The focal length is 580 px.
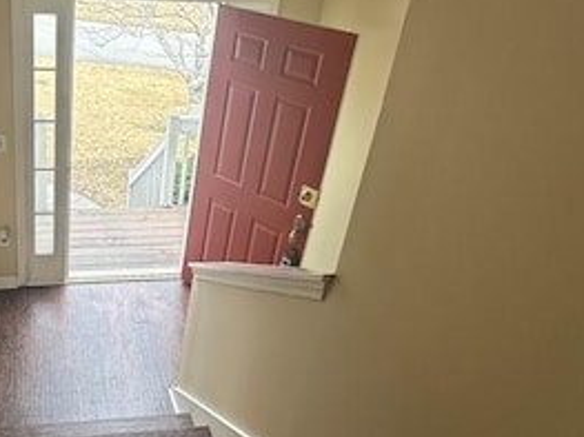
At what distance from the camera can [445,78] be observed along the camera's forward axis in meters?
1.43

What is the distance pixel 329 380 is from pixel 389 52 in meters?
1.56

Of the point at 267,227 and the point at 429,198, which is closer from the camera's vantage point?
the point at 429,198

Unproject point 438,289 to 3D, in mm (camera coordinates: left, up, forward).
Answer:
(-292, -152, 1420)

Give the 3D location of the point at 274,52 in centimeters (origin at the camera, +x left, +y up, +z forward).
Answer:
(13, 92, 326)

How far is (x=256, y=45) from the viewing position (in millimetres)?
3314

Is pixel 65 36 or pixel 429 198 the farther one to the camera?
pixel 65 36

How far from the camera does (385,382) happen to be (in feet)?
5.29

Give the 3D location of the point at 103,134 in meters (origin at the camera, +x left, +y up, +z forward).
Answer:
(2.37, 1.07, 6.88)

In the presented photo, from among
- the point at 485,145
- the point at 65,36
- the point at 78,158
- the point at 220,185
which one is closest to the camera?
the point at 485,145

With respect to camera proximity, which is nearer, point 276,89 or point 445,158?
point 445,158

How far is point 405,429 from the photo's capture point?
1537 millimetres

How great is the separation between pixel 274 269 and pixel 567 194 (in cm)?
121

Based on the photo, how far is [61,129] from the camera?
335 cm

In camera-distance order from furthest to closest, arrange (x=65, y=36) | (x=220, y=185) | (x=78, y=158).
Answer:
1. (x=78, y=158)
2. (x=220, y=185)
3. (x=65, y=36)

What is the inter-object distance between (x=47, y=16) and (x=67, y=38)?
6.6 inches

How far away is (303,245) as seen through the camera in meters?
3.43

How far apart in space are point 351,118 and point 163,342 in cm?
184

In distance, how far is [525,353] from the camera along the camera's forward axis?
47.2 inches

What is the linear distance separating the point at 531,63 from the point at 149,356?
2.96 metres

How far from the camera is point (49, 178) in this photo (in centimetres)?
352

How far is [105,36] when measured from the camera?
6737 millimetres

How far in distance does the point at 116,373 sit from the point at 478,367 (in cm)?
260
